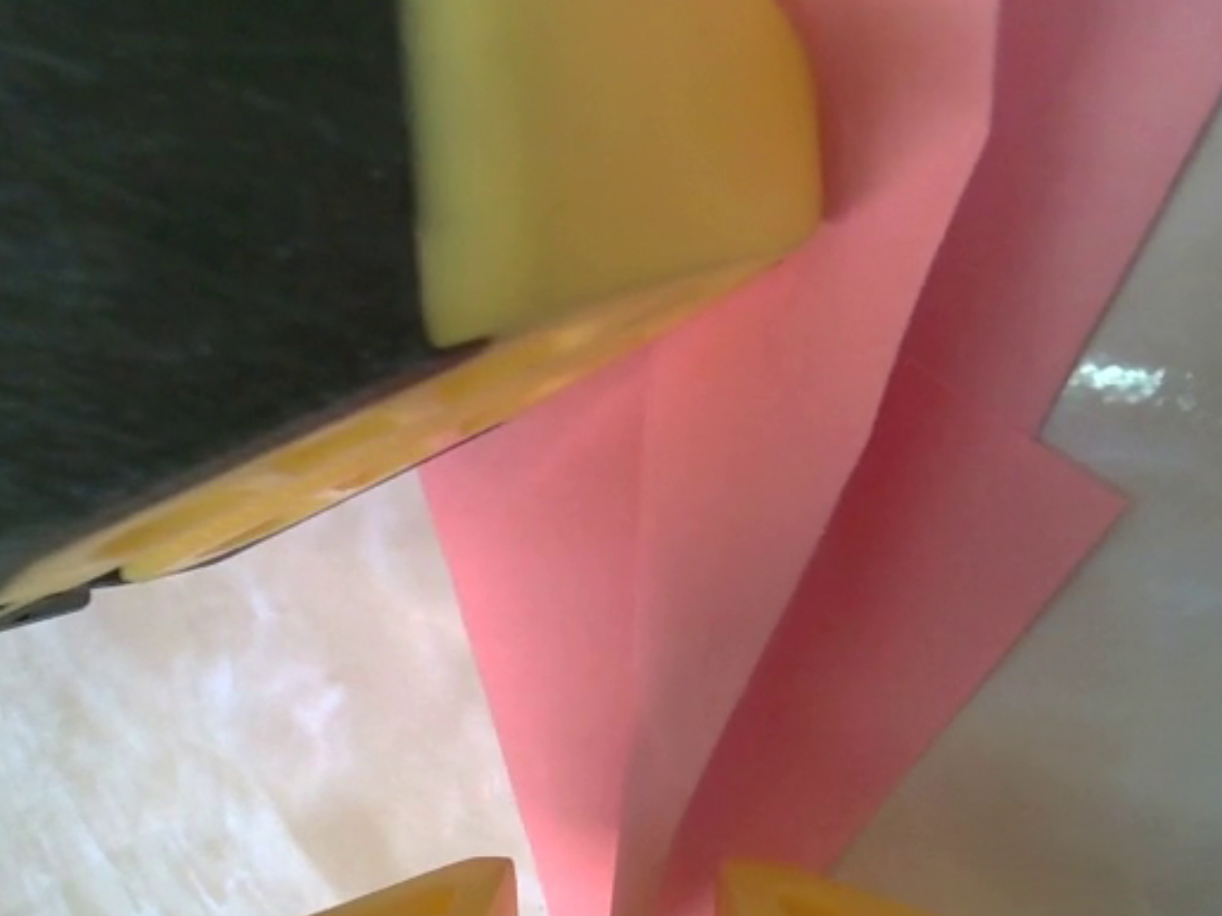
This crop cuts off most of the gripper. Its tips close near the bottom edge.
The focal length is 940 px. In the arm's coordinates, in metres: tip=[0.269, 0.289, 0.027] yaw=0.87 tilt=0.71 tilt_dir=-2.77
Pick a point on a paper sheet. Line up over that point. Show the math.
Paper sheet: at (793, 561)
Going straight down, the gripper lands at: (683, 857)
Gap right in the picture ≈ 0.012 m
Gap up in the picture ≈ 0.034 m
Picture right, in the arm's axes = (cos(yaw), sin(yaw)) = (cos(0.87), sin(0.87)) = (0.645, 0.764)
Picture up, in the arm's axes = (-sin(yaw), cos(yaw)) = (-0.764, 0.645)
Move = gap right × picture right + gap up × picture up = 0.012 × (0.645, 0.764) + 0.034 × (-0.764, 0.645) = (-0.018, 0.031) m
New position = tip + move = (0.269, 0.289) + (-0.018, 0.031) = (0.251, 0.320) m
Distance to move = √((-0.018)² + 0.031²) = 0.036 m
Lined up to begin with (within 0.02 m)? 0.036 ≥ 0.02, so no
